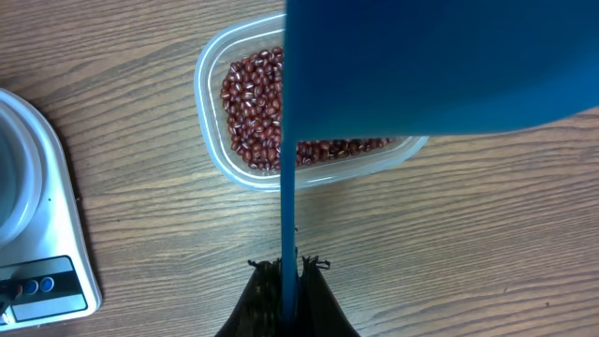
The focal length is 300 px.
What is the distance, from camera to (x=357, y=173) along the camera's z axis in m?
0.209

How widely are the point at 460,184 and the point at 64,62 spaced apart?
0.381m

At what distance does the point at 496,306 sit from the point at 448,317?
0.048 m

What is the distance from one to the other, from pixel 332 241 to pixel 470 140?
158mm

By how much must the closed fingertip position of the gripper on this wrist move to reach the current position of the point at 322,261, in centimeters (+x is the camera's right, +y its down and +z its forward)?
(2.4, 5.5, 19.3)

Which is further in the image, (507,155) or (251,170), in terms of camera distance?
(507,155)

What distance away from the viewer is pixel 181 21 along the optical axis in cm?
27.1

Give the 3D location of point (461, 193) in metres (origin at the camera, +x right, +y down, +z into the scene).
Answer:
(0.155, 0.025, 0.284)

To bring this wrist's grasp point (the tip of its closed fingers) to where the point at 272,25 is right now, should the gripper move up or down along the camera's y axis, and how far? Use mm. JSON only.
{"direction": "up", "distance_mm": 131}

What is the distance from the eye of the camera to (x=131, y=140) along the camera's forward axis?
278 mm

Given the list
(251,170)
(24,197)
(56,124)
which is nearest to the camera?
(251,170)

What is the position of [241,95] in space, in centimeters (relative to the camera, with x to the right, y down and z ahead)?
(-4.1, -5.4, 22.8)

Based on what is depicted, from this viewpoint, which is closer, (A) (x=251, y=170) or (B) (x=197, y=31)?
(A) (x=251, y=170)

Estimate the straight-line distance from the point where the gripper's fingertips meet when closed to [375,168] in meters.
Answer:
0.131

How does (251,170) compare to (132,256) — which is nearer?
(251,170)

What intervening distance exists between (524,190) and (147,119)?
0.358m

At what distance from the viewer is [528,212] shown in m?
0.286

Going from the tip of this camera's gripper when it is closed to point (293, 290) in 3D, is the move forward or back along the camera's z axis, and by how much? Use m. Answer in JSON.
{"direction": "back", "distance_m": 0.021}

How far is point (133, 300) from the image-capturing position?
289 millimetres

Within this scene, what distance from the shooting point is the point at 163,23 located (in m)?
0.271

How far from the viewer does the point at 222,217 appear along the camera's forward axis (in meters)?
0.284

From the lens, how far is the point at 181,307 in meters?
0.290

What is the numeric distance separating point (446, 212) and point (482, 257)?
0.187 feet

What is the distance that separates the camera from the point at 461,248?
288 millimetres

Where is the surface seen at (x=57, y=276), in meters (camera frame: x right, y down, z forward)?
(-0.213, 0.097, 0.267)

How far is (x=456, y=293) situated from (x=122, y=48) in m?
0.388

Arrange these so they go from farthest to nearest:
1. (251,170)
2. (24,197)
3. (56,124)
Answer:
1. (56,124)
2. (24,197)
3. (251,170)
